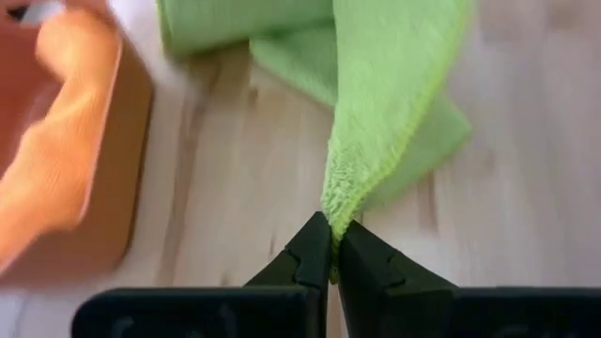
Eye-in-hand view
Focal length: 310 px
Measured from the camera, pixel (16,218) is 0.164 meters away.
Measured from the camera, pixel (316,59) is 0.232 meters away.
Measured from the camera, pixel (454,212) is 0.180 meters away.
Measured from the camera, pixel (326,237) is 0.083 meters away.
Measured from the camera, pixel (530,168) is 0.181 meters away.
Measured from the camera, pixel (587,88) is 0.193 meters away.
